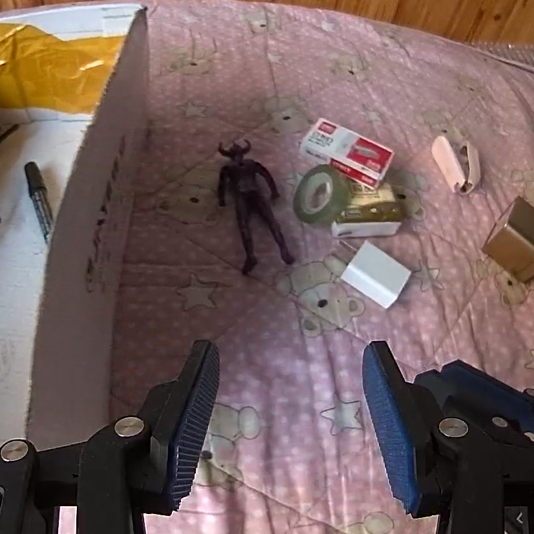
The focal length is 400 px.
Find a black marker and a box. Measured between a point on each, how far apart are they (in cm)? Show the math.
Black marker: at (39, 194), depth: about 26.7 cm
Box: at (362, 158), depth: about 29.9 cm
Gap in the image plane: about 25.3 cm
Depth gap = 29.9 - 26.7 = 3.2 cm
Straight-line distance = sqrt(gap in the image plane^2 + depth gap^2) = sqrt(25.3^2 + 3.2^2) = 25.5 cm
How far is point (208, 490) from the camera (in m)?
0.200
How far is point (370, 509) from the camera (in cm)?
20.7
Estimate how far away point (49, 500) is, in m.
0.061
